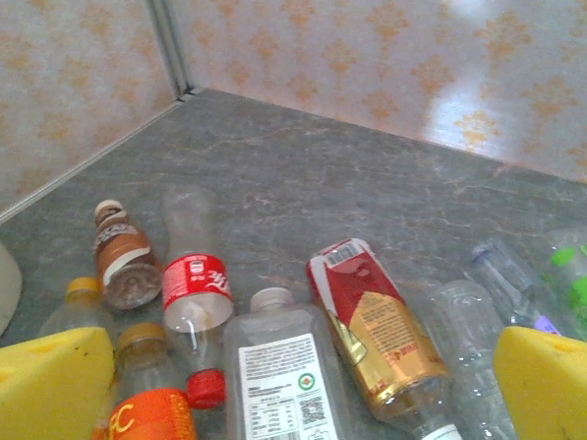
Toward which side of the frame must the label be moved to get to the orange-capped bottle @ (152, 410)? Say left or right. Return JSON.
Answer:
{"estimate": "left"}
Advancing 200mm: do the gripper fingertips pass the label? Return JSON.
Answer:
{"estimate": true}
For the gripper to back away from the label, is the correct image-space direction up or down? Return JSON.
Answer:
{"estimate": "up"}
